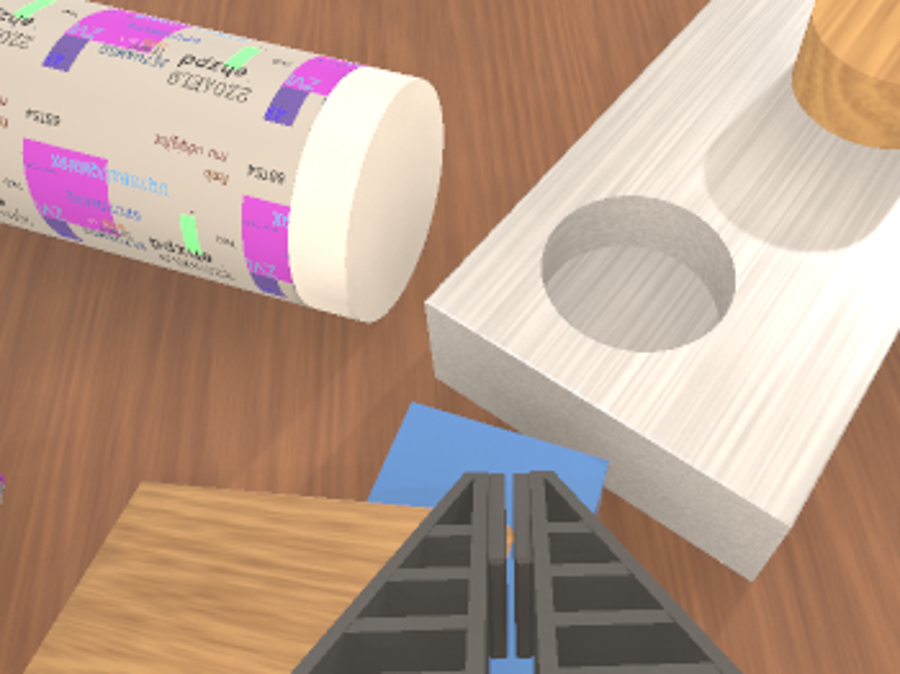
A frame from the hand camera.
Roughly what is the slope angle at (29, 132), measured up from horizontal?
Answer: 48°
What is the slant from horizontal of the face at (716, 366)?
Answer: 0°
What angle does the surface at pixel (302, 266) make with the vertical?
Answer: 13°
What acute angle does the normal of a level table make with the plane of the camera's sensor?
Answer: 57°
